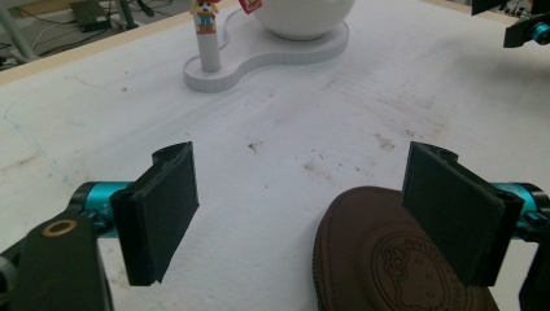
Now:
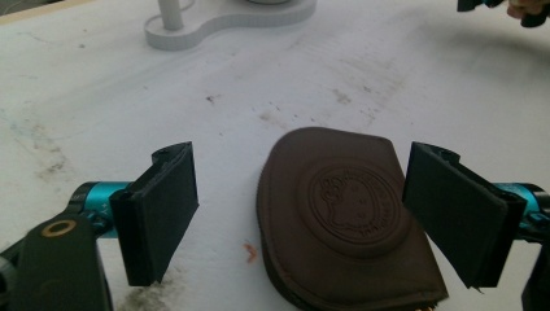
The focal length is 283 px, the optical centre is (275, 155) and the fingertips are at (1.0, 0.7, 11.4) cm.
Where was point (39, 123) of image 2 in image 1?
[89, 175]
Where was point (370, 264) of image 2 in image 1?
out of view
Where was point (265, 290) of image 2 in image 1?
out of view
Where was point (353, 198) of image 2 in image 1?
[418, 273]
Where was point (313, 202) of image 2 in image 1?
[377, 278]
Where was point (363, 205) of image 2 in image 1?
[431, 281]
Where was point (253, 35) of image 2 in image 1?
[288, 74]
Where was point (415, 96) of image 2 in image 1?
[461, 140]
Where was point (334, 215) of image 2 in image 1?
[401, 294]
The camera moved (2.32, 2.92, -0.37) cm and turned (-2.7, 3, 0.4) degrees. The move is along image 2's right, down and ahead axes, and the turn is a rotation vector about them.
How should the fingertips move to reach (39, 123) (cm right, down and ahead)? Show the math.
In image 1: (89, 175)
Lens distortion: small
Without the rotation = (89, 175) rotated by (2.7, -3, -0.4) degrees = (68, 164)
Disparity in y = 164 − 123 = 41 px
Pixels from centre = 164 − 155 = 9 px
Depth = (focal length × move down − pixels from centre × move ahead) / disparity = (283 × 2.92 − 9 × (-0.37)) / 41 = (826.36 − (-3.33)) / 41 = 829.69 / 41 = 20.2 cm
Right of the camera ≈ -17.1 cm
Down from the camera ≈ -2.3 cm
Offset = (right, down, depth) − fingertips = (-17.1, -2.3, 20.2) − (1.0, 0.7, 11.4) = (-18.1, -3.0, 8.8) cm
Between the fingers? no
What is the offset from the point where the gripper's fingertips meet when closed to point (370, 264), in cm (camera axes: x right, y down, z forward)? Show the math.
In image 1: out of view, so can't triangulate
Estimated depth ≈ 12.9 cm
Right of the camera = (x − centre x) × depth / focal length = (370 − 275) × 12.9 / 283 = 4.3 cm
Down from the camera = (y − centre y) × depth / focal length = (264 − 155) × 12.9 / 283 = 5.0 cm
Offset = (right, down, depth) − fingertips = (4.3, 5.0, 12.9) − (1.0, 0.7, 11.4) = (3.3, 4.3, 1.5) cm
Between the fingers? no
